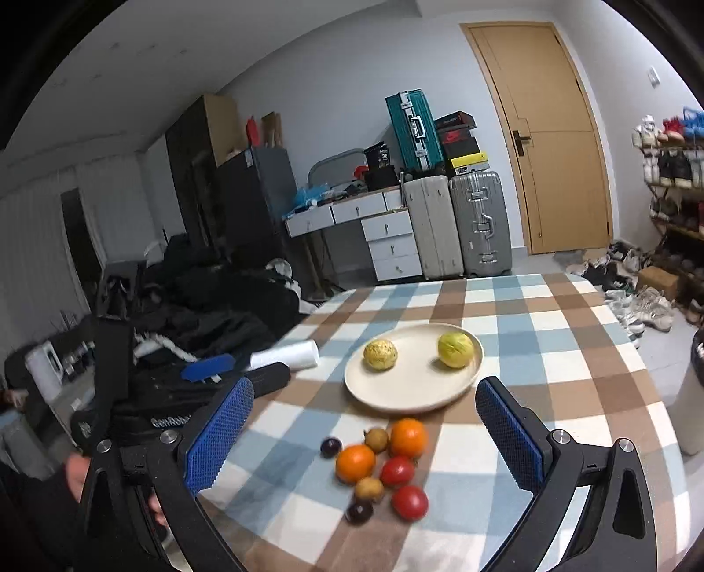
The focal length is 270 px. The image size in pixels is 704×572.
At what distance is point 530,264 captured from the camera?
2019mm

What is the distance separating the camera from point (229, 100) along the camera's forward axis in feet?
7.372

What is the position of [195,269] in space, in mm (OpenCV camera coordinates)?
(-584, -121, 797)

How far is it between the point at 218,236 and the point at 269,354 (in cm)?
262.3

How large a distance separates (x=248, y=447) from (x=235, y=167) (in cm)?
252.7

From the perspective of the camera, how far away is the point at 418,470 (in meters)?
0.237

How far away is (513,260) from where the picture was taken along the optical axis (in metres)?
2.208

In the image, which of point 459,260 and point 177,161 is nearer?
point 459,260

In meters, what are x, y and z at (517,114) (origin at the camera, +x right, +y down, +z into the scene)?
(1.395, -1.732, 1.714)

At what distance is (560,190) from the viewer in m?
1.900

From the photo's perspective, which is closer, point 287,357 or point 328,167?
point 287,357

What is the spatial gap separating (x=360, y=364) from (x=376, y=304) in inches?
11.07

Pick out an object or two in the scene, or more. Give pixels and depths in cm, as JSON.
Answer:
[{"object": "cream plate", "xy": [396, 396], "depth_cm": 35.1}, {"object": "white paper roll", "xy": [286, 355], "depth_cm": 47.7}]

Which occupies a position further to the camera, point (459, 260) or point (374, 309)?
point (459, 260)

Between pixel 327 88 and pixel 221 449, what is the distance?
300.7 centimetres

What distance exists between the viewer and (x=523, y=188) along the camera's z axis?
201.5 cm

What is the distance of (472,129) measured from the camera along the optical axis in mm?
1757

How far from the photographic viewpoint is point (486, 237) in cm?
178.2
